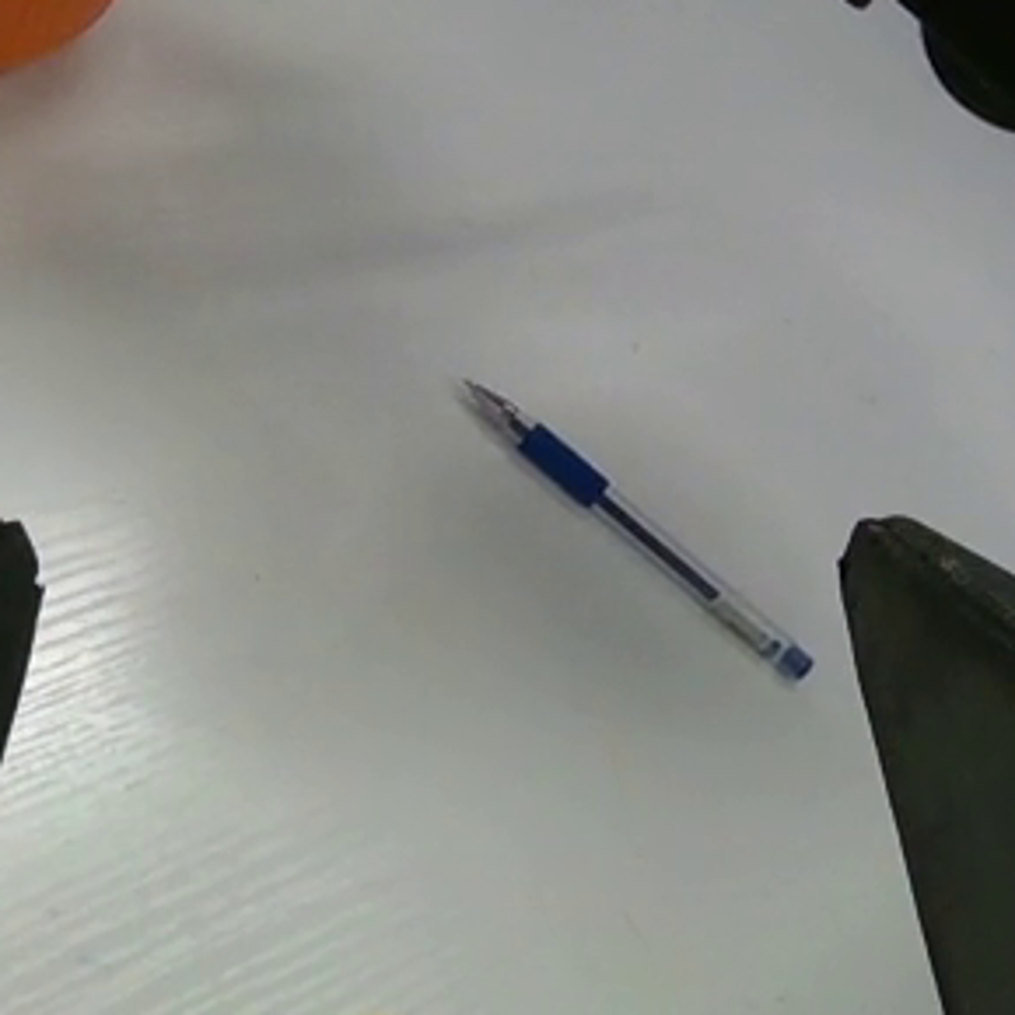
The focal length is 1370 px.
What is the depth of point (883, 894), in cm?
39.0
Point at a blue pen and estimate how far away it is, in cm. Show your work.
Pixel: (568, 470)
Endpoints: (463, 383), (807, 671)
Apparent size = sqrt((807 - 463)^2 + (671 - 383)^2) = 449 px
True size ≈ 13.7 cm
Depth = focal length * true size / apparent size = 1370 * 13.7 / 449 = 41.8 cm
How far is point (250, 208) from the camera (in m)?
0.420
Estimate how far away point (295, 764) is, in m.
0.327
